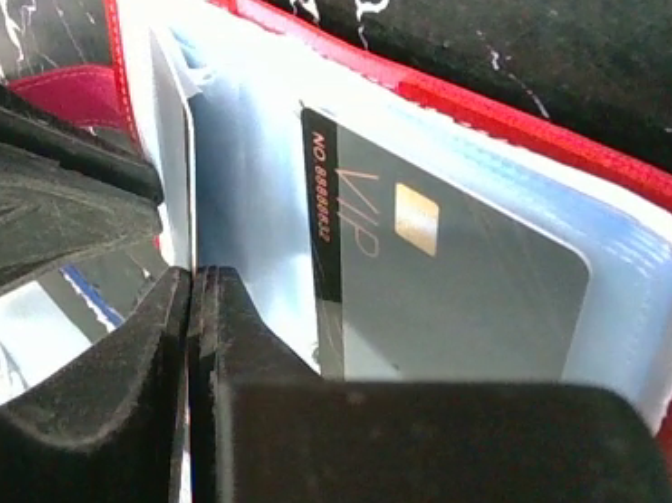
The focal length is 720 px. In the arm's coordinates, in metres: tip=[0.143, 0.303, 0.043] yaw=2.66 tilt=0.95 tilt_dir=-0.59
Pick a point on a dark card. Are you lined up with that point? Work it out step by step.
Dark card: at (450, 274)
Where the gripper would land if lowered straight down: (283, 228)
Offset right in the picture ≈ 0.040 m
Offset up in the picture ≈ 0.023 m, ignoring height (the point only appears below the landing spot because of the viewpoint)
Picture right, in the arm's axes = (cos(yaw), sin(yaw)) = (cos(2.66), sin(2.66)) = (-0.886, 0.463)
Picture up, in the arm's axes = (-sin(yaw), cos(yaw)) = (-0.463, -0.886)
Move = offset right · picture right + offset up · picture up = 0.040 · (-0.886, 0.463) + 0.023 · (-0.463, -0.886) = (-0.046, -0.002) m
Goal = tip + move = (0.143, 0.303) + (-0.046, -0.002) = (0.097, 0.301) m
Length of the move = √((-0.046)² + (-0.002)²) = 0.046 m
Lined up (within 0.02 m)? 0.046 ≥ 0.02, so no
